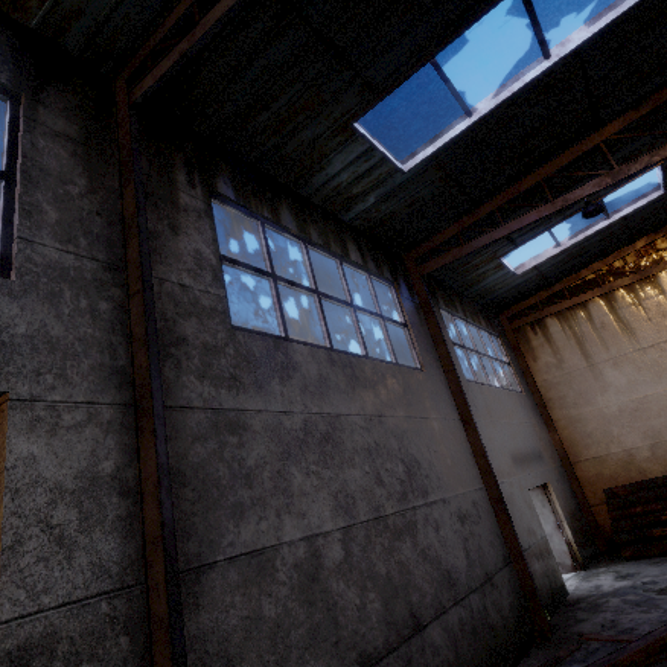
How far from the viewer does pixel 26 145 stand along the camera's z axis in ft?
13.6

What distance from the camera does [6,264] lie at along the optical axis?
12.2ft

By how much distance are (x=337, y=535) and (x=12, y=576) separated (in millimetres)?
3539

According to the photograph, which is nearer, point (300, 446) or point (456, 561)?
point (300, 446)

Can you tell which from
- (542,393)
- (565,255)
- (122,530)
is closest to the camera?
(122,530)

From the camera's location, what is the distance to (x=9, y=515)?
3.15 m

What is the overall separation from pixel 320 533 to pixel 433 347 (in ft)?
20.7

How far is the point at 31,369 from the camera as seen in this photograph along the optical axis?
356cm

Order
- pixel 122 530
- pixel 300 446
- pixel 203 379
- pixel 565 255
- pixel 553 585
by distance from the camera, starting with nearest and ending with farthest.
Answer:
pixel 122 530 → pixel 203 379 → pixel 300 446 → pixel 553 585 → pixel 565 255

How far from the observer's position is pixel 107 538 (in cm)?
364

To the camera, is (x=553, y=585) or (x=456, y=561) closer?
(x=456, y=561)

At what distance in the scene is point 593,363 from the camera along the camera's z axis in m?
17.0

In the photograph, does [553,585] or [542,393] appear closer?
[553,585]

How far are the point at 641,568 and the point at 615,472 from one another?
4.00 meters

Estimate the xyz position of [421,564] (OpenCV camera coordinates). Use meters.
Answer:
(1.17, 3.10, 7.18)

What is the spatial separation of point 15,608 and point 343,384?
15.8ft

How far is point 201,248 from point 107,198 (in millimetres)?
1268

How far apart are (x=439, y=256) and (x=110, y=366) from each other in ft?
29.1

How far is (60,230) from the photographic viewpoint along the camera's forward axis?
4.16 m

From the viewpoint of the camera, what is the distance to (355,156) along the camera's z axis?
8.22 metres

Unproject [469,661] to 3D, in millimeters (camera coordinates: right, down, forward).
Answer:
(1799, 4359, 7262)

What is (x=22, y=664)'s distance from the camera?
2.98 m

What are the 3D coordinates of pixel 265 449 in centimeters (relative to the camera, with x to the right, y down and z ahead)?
(-75, 123, 539)
